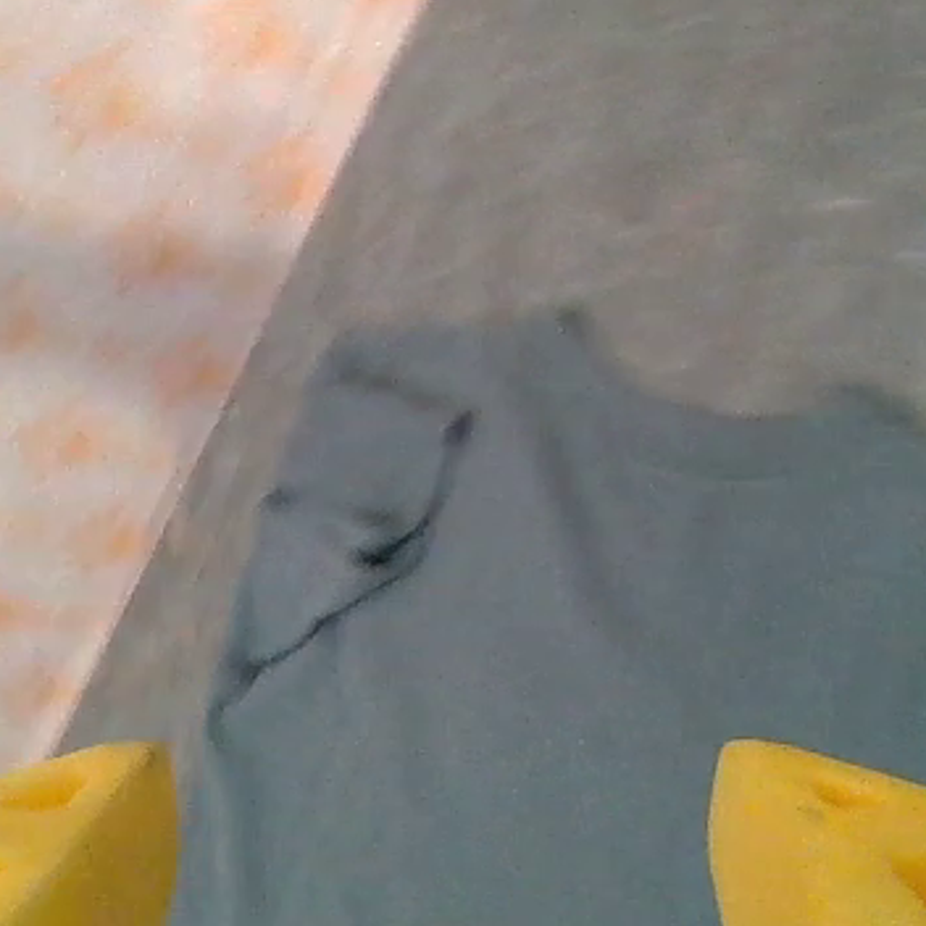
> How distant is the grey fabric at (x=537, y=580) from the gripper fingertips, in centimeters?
37.7
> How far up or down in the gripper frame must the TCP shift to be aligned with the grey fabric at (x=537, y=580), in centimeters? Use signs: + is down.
20.4
